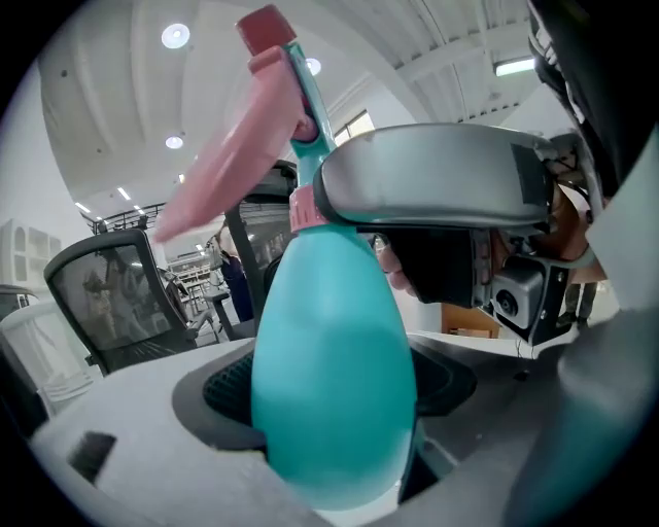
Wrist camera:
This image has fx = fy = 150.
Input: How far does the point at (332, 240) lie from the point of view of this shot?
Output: Approximately 2.6in
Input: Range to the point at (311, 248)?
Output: Approximately 2.7in
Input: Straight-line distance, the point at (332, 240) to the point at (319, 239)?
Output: Approximately 0.2in
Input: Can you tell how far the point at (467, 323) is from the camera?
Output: Approximately 31.5in
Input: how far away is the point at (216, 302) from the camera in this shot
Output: Approximately 22.7in
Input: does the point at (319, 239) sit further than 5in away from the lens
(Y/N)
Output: N
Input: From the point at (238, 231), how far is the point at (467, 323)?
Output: Approximately 53.2in
